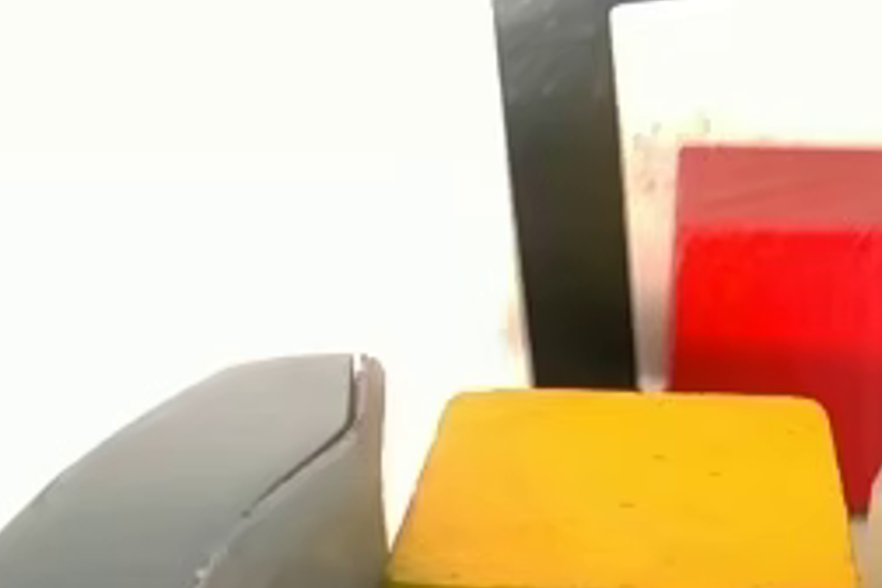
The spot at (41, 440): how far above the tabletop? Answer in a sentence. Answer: Relative to the tabletop, the height of the spot at (41, 440) is 0.0 centimetres.
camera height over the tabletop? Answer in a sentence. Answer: The lens's height over the tabletop is 21.3 centimetres.
